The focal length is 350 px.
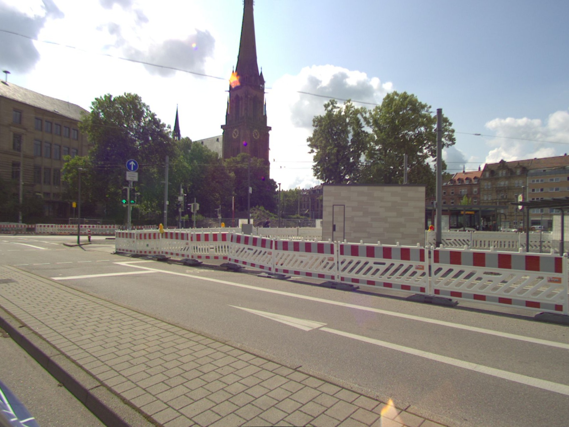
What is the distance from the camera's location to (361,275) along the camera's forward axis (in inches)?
446

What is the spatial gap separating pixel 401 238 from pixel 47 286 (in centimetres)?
1068

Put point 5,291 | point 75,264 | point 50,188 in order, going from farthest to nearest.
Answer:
point 50,188
point 75,264
point 5,291

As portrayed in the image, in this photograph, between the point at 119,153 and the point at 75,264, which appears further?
the point at 119,153

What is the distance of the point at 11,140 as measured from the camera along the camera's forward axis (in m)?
54.6

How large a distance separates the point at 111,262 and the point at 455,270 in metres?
12.9

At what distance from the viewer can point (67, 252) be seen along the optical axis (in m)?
17.5

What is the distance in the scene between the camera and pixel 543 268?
19.4 ft

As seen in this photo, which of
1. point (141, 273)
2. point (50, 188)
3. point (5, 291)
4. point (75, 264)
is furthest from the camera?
point (50, 188)

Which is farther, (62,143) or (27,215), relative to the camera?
(62,143)

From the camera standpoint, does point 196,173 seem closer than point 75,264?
No

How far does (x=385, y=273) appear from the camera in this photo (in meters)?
11.8

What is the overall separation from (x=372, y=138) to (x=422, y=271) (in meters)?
40.0

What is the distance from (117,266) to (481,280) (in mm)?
11745

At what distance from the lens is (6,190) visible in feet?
157

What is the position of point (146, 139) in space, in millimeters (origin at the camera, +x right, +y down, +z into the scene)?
(-20681, -10786, 53051)

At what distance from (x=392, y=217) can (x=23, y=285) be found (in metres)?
10.9

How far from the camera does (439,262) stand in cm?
694

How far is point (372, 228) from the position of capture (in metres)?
12.9

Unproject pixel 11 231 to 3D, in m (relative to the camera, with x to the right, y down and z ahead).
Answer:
(-31.99, 2.00, 41.22)

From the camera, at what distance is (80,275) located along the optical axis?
9586mm

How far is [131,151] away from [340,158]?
30479 mm

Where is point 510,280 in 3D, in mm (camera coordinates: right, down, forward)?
(6950, 2002, 11012)
